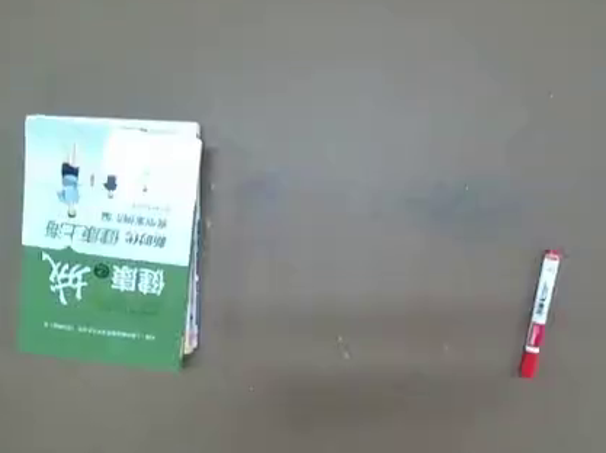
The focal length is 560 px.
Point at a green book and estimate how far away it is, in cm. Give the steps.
Location: (111, 198)
Edge pixels: (107, 361), (116, 119)
Span in pixels = sqrt((116 - 107)^2 + (361 - 119)^2) = 242 px
Physical span: about 24.8 cm
Distance = focal length * physical span / span in pixels = 560 * 24.8 / 242 = 57.4 cm
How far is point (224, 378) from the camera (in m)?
0.631
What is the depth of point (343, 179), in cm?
59.8
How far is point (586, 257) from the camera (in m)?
0.609
